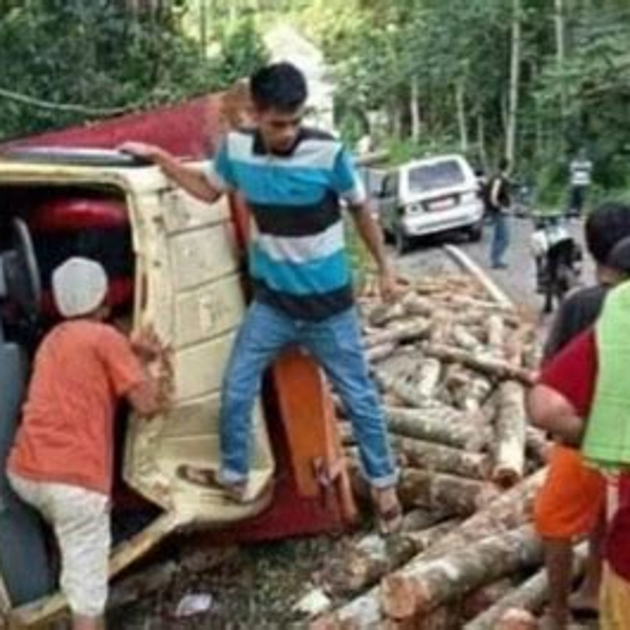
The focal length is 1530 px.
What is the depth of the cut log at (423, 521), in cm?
617.6
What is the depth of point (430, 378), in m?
9.758
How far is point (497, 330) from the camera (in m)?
12.469
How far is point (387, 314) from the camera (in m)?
12.938
